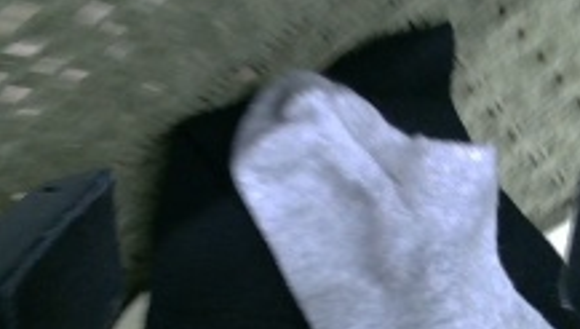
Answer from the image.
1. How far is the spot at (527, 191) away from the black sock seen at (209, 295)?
113 mm
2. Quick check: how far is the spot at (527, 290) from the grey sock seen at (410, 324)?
50 mm
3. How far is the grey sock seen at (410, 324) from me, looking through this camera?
141 mm
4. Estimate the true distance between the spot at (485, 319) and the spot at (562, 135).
88 mm
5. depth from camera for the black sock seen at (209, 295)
169 mm
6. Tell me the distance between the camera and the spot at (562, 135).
199 mm
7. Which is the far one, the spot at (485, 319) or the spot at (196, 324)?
the spot at (196, 324)
